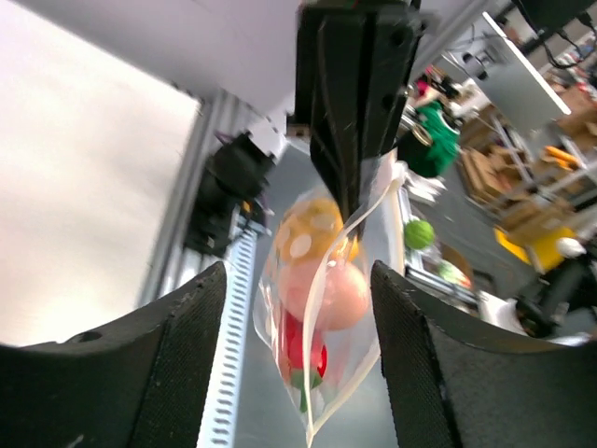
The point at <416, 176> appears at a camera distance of 121.1 inches.
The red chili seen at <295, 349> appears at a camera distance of 8.6 inches.
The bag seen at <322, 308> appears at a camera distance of 8.4 inches.
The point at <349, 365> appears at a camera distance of 8.4 inches.
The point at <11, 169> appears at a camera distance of 17.8 inches.
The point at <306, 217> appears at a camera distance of 9.5 inches.
